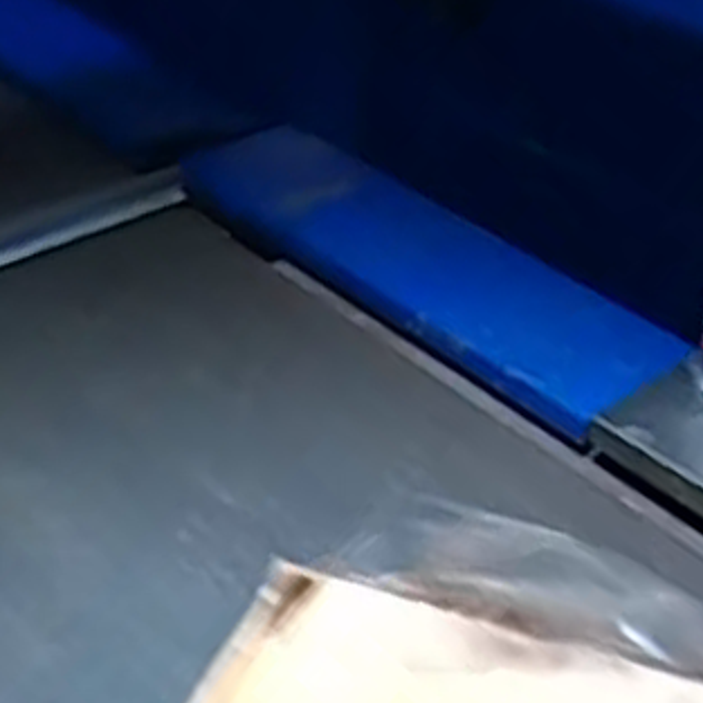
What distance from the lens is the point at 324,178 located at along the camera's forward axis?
3.206 ft

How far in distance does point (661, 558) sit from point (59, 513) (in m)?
0.315

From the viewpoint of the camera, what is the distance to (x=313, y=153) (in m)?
1.001

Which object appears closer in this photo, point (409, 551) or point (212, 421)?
point (409, 551)

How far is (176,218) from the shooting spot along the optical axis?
1049 mm

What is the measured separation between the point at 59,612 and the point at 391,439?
21.5 centimetres

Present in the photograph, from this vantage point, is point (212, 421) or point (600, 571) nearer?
point (600, 571)

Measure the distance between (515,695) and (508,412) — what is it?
2.118 feet

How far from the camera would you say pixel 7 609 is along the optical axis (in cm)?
71.1

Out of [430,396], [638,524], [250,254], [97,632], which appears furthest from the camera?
[250,254]

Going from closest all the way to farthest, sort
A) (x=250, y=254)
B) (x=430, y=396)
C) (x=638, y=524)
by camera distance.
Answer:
(x=638, y=524) → (x=430, y=396) → (x=250, y=254)

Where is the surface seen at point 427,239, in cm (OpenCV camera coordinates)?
(4.9, -7.3, 92.4)

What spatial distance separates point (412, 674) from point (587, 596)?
521 millimetres

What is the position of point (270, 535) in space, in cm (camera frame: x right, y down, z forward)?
(-4.3, 9.6, 76.0)

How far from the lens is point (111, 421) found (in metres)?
0.833

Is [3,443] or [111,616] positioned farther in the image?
[3,443]

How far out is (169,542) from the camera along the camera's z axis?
2.484 feet

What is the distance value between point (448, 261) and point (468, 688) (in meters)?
0.709

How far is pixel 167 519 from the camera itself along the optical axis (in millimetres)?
769

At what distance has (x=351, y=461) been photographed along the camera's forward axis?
2.656 feet

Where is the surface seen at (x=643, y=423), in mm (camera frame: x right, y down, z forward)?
(158, 38, 793)

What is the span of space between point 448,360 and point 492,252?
0.079m

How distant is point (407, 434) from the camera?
0.831 metres
